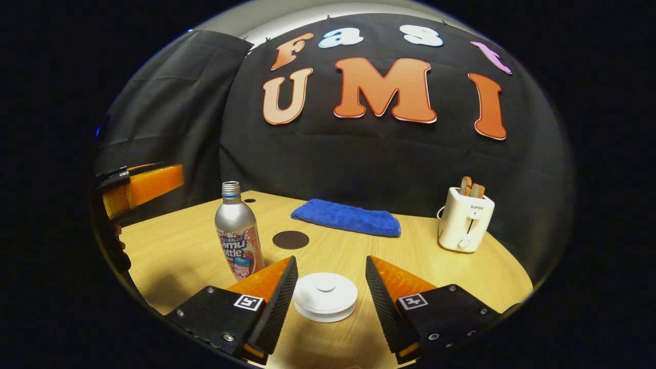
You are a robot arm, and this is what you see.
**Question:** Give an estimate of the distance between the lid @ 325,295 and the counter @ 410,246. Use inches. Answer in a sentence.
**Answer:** The segment joining the lid @ 325,295 and the counter @ 410,246 has a length of 12.3 in.

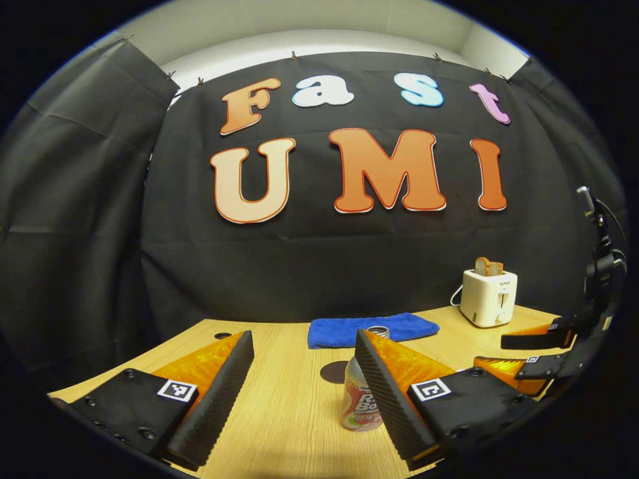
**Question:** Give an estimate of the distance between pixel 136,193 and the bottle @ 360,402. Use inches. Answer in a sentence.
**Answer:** The segment joining pixel 136,193 and the bottle @ 360,402 has a length of 34.3 in.

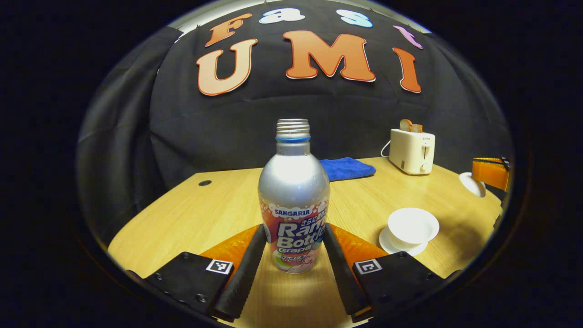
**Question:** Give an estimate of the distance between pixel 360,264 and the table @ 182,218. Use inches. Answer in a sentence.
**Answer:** The segment joining pixel 360,264 and the table @ 182,218 has a length of 13.0 in.

